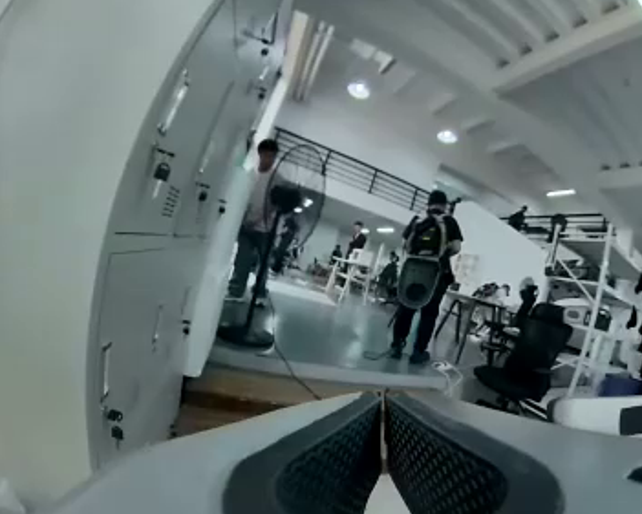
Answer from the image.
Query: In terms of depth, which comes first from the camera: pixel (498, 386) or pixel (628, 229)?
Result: pixel (498, 386)
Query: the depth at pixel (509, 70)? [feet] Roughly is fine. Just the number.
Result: 5
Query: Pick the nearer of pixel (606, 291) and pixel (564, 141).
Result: pixel (606, 291)
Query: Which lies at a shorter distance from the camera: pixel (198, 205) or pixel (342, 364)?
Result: pixel (198, 205)
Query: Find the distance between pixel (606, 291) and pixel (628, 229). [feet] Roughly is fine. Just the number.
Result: 8
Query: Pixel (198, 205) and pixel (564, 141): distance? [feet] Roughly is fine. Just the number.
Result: 11
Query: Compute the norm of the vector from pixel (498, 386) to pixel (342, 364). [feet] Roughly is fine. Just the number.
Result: 4
